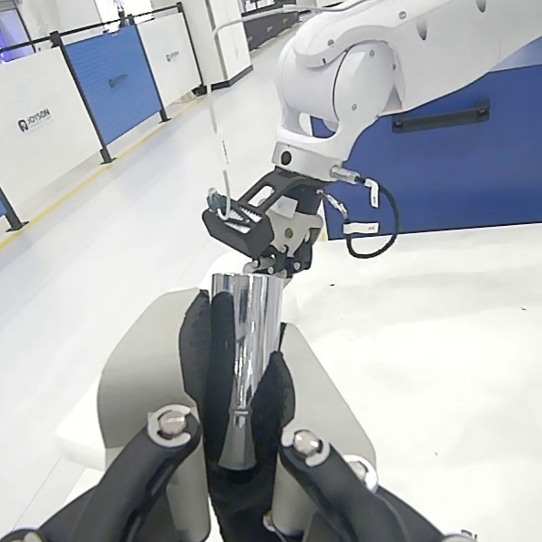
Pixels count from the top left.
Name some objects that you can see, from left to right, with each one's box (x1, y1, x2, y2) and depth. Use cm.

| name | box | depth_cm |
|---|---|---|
| blue barrier panel | [65, 26, 160, 144] | 441.2 |
| white barrier panel | [138, 13, 200, 106] | 523.4 |

